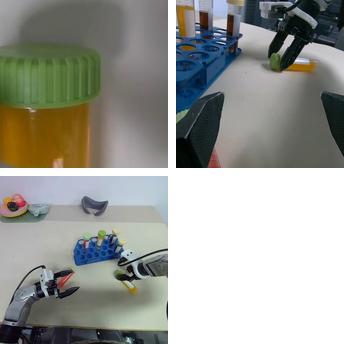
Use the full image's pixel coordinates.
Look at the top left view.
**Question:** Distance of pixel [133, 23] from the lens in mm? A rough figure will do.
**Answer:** roughly 103 millimetres

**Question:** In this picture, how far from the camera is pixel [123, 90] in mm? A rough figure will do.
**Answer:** roughly 110 millimetres

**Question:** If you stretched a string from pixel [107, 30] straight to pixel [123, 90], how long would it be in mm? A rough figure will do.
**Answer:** roughly 22 millimetres

